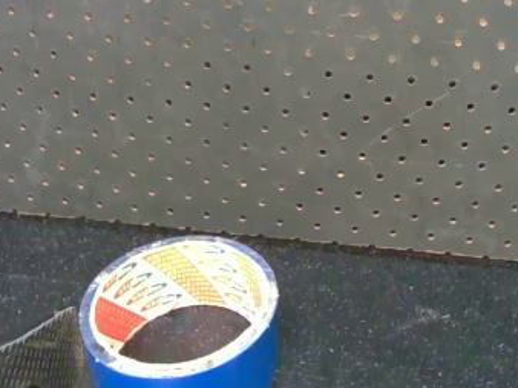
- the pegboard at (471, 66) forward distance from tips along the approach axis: 225 mm
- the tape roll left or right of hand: left
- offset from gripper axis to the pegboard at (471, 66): 89 mm right, then 22 mm down
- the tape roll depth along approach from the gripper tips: 133 mm
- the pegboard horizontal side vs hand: right
